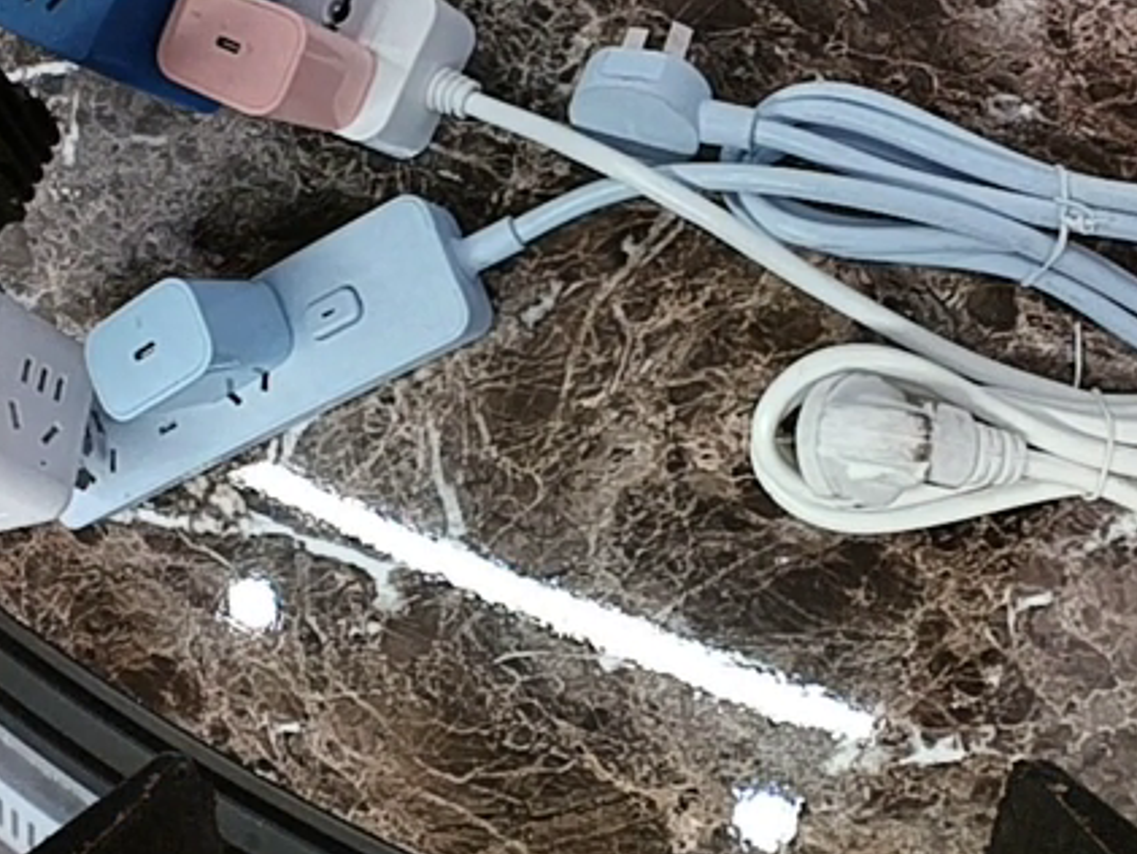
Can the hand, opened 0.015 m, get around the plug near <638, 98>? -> no
